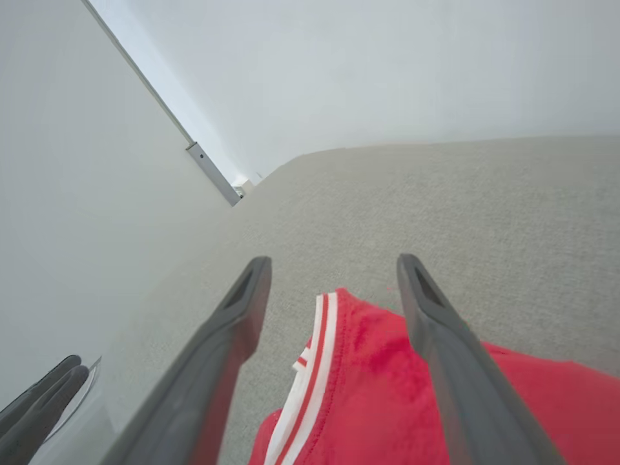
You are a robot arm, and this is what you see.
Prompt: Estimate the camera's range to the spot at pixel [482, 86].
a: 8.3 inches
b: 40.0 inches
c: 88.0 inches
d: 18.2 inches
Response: d

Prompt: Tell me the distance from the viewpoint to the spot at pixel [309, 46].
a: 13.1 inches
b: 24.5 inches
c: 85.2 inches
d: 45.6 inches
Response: b

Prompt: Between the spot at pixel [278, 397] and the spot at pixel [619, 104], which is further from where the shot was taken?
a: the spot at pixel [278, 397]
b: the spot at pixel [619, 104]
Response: b

